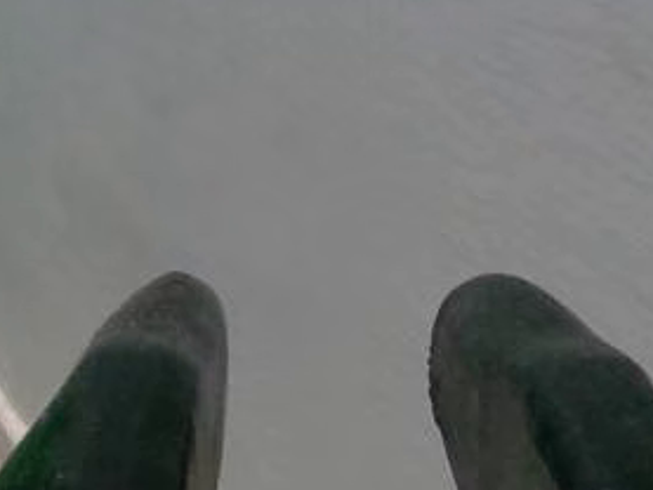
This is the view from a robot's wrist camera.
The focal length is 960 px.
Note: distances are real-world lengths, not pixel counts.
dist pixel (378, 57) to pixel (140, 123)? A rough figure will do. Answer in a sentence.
The distance is about 0.17 meters.

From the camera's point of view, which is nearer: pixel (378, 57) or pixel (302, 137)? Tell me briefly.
Pixel (378, 57), I think.

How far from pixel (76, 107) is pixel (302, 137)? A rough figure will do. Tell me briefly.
About 0.19 meters, straight-line.

